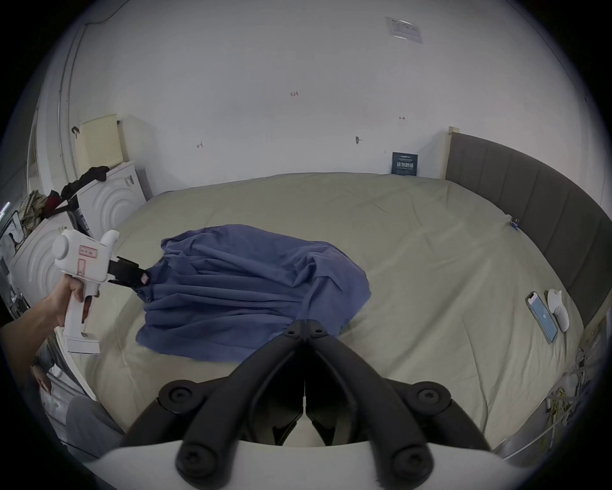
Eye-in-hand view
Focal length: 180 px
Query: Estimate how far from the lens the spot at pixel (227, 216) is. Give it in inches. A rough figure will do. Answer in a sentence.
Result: Looking through the camera, the spot at pixel (227, 216) is about 22 in away.
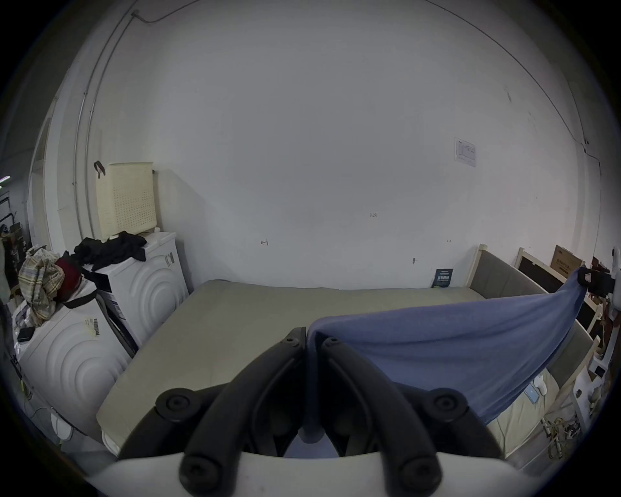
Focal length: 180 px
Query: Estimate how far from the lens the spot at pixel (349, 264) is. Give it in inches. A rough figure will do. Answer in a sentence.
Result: Looking through the camera, the spot at pixel (349, 264) is about 44 in away.
